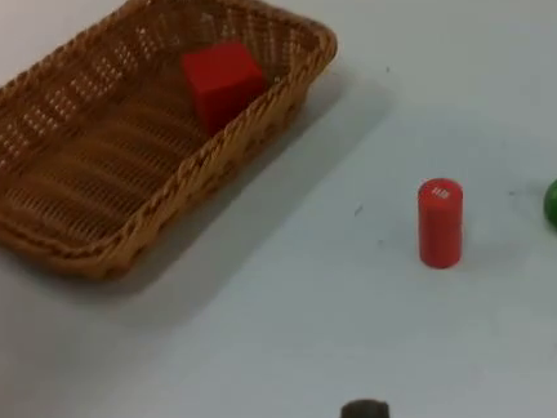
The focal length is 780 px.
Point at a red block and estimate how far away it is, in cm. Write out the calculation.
Position in the image: (226, 78)
Opposite edges: (193, 97), (257, 65)
Apparent span = sqrt((257 - 193)^2 + (97 - 65)^2) = 72 px
True span: about 5.4 cm
Depth = focal length * true span / apparent span = 780 * 5.4 / 72 = 58.5 cm
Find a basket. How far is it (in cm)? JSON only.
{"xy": [83, 158], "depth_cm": 61.8}
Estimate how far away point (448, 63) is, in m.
0.70
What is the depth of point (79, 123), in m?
0.64
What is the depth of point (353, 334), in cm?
49.8
